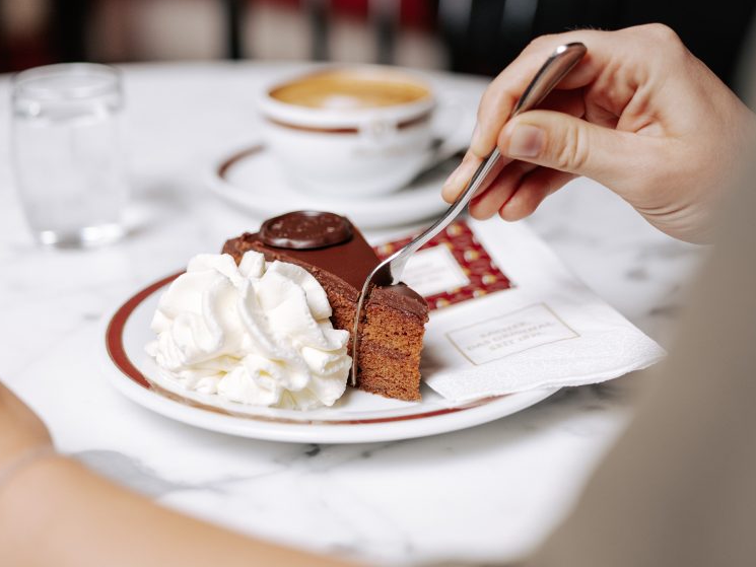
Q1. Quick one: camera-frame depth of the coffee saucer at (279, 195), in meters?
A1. Its depth is about 0.931 m.

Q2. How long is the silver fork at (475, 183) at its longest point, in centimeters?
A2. 18.1 cm end to end.

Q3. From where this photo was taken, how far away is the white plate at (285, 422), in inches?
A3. Somewhere near 26.1 in.

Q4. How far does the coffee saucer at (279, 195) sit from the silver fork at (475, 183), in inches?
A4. That's roughly 7.3 in.

